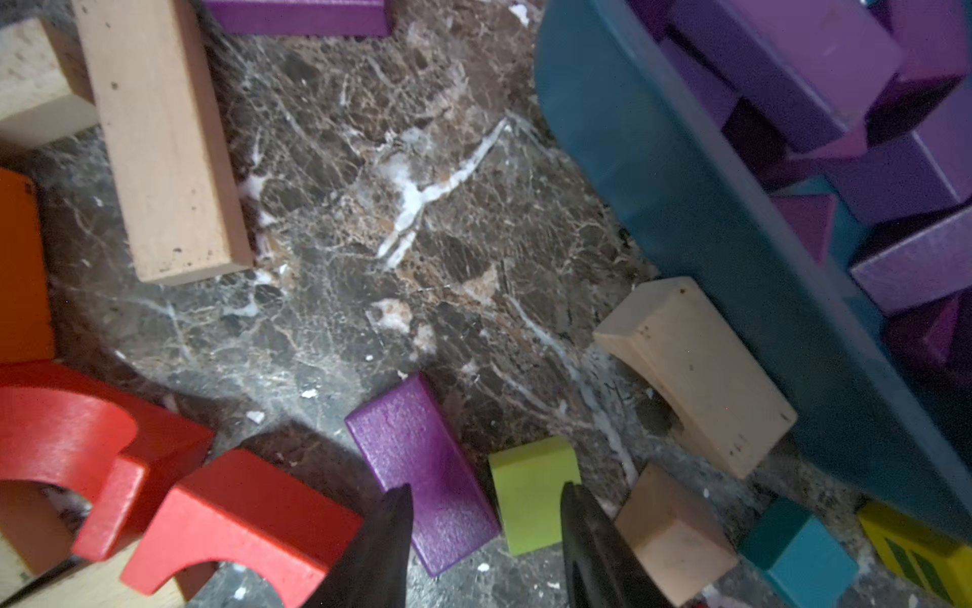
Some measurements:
Is it true that the tan block at pixel <666, 522> is anywhere but the left half of the image?
yes
If this photo were flipped upside down, would the tan block at pixel <666, 522> appear below the dark purple wooden brick at pixel <808, 58>?
no
